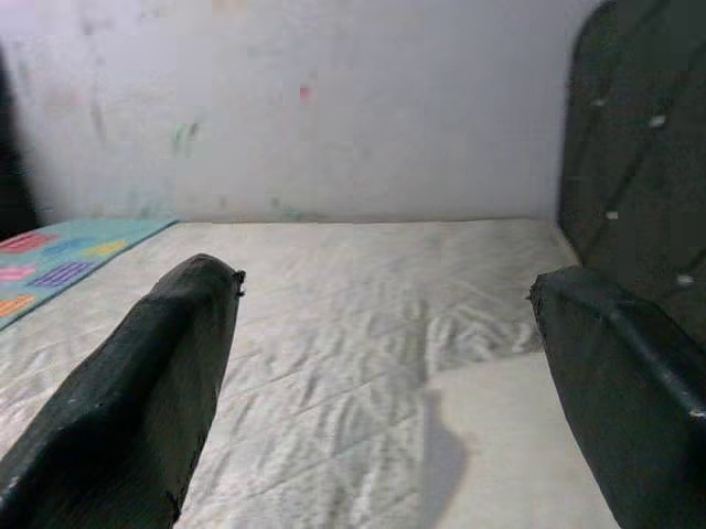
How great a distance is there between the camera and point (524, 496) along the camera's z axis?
1.131 ft

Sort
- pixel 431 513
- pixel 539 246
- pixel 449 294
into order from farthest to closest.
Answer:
1. pixel 539 246
2. pixel 449 294
3. pixel 431 513

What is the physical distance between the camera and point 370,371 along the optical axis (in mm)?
728

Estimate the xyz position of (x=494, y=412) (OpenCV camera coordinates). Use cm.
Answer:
(13.8, 14.8, 44.3)

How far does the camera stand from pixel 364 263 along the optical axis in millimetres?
1077

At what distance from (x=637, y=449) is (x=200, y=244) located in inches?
52.75

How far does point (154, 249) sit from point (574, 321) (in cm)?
137.9

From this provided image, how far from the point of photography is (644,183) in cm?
65.2

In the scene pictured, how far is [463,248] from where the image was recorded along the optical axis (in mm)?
1095

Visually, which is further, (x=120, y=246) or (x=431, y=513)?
(x=120, y=246)

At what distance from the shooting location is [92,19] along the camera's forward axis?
1325 mm

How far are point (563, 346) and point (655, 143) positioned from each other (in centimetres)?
66.8

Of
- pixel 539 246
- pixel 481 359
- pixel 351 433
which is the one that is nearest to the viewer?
pixel 351 433

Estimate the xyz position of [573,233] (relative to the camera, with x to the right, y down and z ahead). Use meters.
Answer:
(0.494, -0.064, 1.017)

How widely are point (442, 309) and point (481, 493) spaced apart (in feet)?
1.69

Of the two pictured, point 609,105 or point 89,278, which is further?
point 89,278

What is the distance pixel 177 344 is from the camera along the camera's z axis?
0.07m

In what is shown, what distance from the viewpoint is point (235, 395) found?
2.315 ft

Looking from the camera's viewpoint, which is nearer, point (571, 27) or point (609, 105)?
point (609, 105)

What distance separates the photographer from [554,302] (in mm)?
93

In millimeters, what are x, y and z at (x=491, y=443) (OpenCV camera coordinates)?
(124, 164, 407)

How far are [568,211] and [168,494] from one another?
112.7 centimetres

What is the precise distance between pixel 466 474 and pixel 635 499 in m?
0.36
